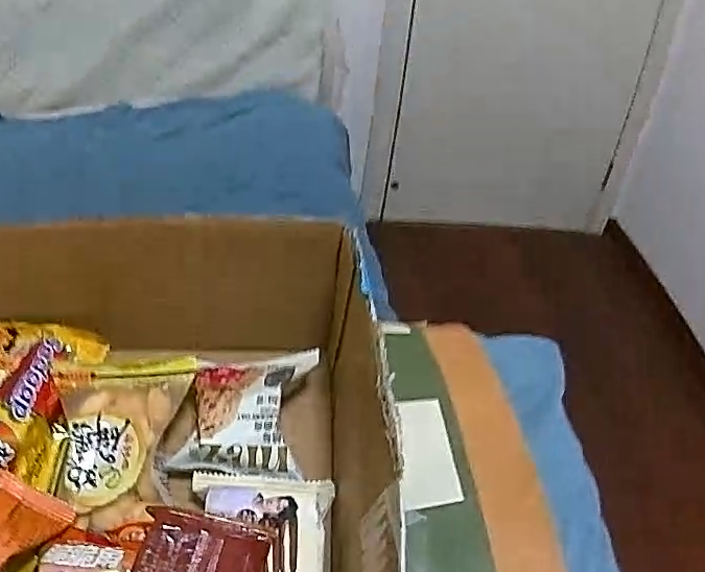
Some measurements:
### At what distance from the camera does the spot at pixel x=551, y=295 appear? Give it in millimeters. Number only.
1848

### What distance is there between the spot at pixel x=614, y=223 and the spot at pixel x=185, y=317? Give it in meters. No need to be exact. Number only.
2.03

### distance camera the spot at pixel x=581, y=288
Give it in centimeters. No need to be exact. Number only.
190

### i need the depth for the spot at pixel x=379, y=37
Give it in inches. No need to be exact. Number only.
63

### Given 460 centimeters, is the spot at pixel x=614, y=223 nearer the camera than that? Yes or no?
Yes.

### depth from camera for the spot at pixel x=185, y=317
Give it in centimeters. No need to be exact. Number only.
39

